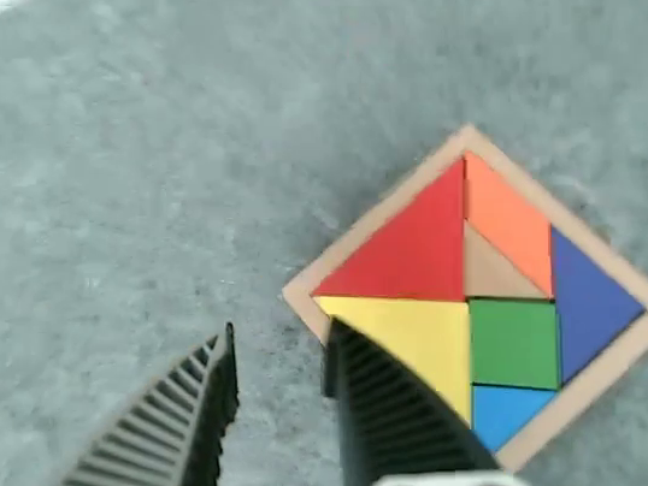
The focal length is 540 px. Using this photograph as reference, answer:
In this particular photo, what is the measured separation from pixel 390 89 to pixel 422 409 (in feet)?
0.636

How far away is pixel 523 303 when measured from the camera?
23.0 centimetres

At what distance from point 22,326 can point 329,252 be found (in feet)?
0.513

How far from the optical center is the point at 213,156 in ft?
0.879

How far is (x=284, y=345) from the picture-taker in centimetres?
24.2

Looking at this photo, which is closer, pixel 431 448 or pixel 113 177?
pixel 431 448

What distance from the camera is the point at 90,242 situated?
267 mm

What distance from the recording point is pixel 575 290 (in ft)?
0.749

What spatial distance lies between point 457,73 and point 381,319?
12.0 centimetres

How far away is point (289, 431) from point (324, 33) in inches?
7.50

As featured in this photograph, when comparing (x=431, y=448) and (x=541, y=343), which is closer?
(x=431, y=448)

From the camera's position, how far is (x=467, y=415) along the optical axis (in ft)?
0.730

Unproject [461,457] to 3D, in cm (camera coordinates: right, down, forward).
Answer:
(2.2, 3.4, 8.6)

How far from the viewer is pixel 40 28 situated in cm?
30.1

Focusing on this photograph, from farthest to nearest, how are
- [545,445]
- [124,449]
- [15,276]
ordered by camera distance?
1. [15,276]
2. [545,445]
3. [124,449]

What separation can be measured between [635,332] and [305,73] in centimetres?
18.5

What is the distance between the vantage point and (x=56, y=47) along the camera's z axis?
296 millimetres

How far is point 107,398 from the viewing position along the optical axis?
24.7 centimetres

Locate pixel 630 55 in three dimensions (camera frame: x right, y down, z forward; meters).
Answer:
(0.135, -0.082, 0.250)

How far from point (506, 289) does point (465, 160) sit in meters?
0.059

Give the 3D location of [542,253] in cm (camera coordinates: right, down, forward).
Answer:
(9.1, 0.4, 23.3)

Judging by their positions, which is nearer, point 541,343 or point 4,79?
point 541,343

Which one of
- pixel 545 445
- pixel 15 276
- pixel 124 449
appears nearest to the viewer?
pixel 124 449
